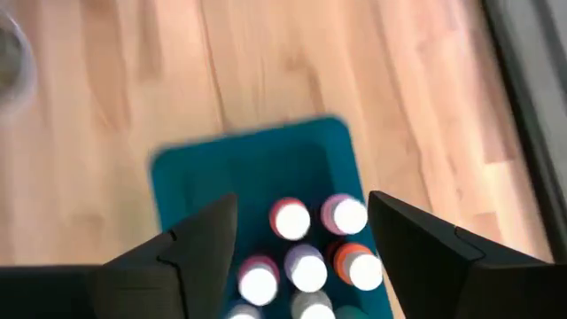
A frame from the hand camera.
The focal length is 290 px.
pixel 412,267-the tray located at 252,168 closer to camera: pixel 412,267
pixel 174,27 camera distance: 13 inches
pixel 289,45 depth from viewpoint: 14 inches
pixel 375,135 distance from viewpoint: 13 inches
